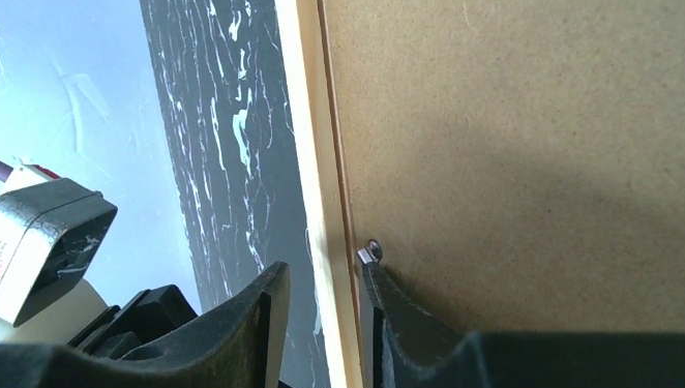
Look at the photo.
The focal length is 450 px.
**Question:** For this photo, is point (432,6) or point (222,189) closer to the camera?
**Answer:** Point (432,6).

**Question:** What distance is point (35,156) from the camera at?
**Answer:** 46.6 cm.

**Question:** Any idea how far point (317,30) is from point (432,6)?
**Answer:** 5.1 cm.

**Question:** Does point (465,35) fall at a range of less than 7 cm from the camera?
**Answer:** Nope.

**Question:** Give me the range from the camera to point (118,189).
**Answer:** 51.8 cm.

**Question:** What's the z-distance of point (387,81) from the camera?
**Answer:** 11.4 cm.

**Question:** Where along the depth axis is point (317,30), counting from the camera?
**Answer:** 13.9 cm.

